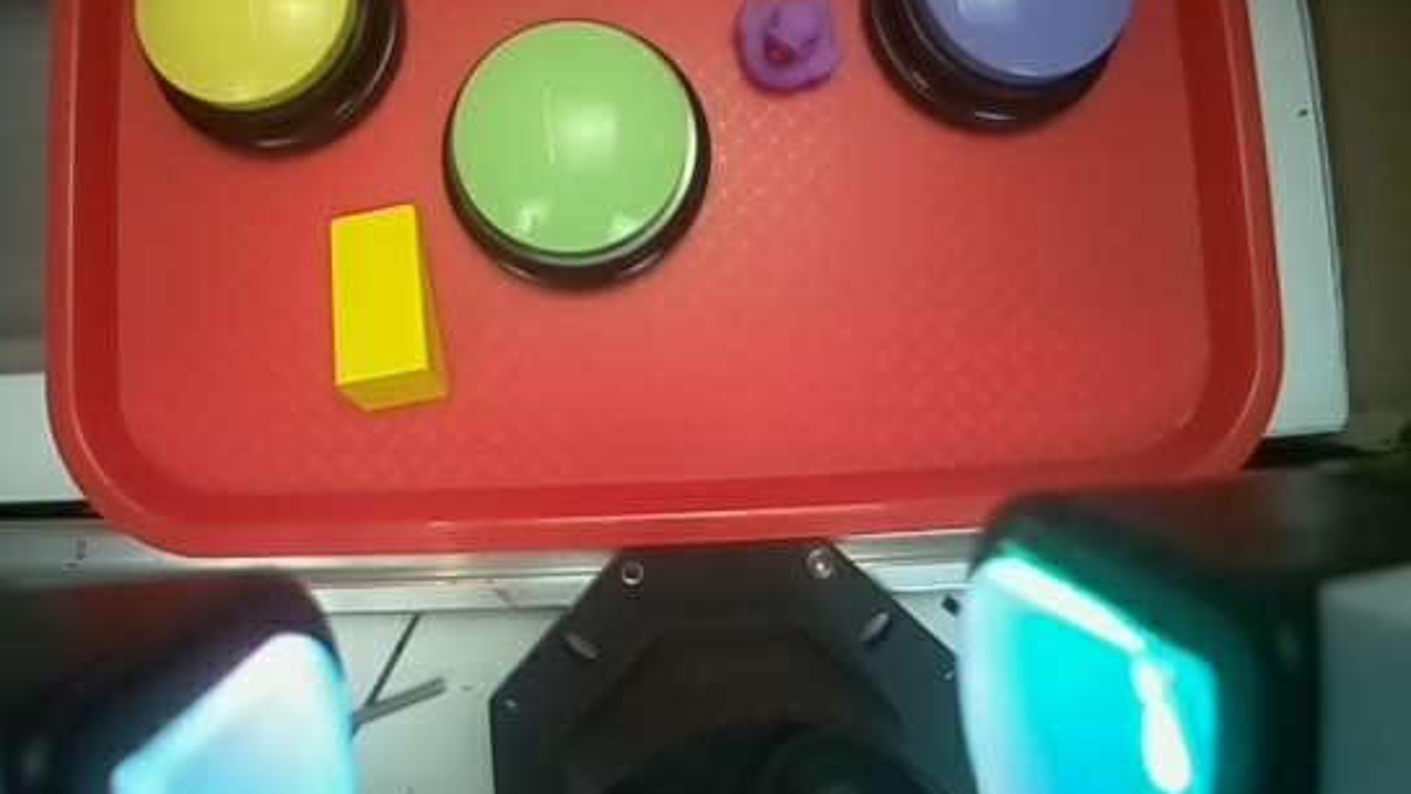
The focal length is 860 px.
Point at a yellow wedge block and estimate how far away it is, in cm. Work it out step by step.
Pixel: (387, 304)
Edge pixels: (363, 214), (395, 406)
Apparent span = √((395 - 363)² + (406 - 214)²) = 195 px
Physical span ≈ 6.2 cm
Distance from the camera = focal length · physical span / apparent span = 860 · 6.2 / 195 = 27.3 cm
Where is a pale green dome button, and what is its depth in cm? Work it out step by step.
Pixel: (579, 146)
Edge pixels: (481, 60), (668, 247)
Apparent span = √((668 - 481)² + (247 - 60)²) = 264 px
Physical span ≈ 8.1 cm
Distance from the camera = focal length · physical span / apparent span = 860 · 8.1 / 264 = 26.4 cm
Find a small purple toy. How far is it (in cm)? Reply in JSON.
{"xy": [787, 37], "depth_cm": 26.5}
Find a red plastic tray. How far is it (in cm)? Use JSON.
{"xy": [654, 463], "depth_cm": 27.9}
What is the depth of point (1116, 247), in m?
0.289
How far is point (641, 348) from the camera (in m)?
0.281
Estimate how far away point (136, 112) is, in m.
0.282
